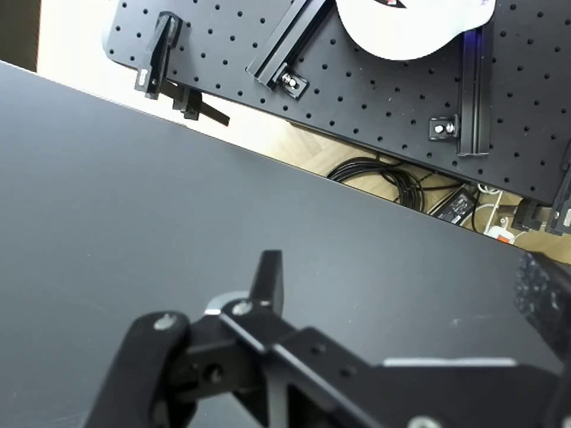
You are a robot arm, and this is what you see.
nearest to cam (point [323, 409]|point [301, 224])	point [323, 409]
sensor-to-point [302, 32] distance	568 mm
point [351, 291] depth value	593 mm
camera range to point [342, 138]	581 mm
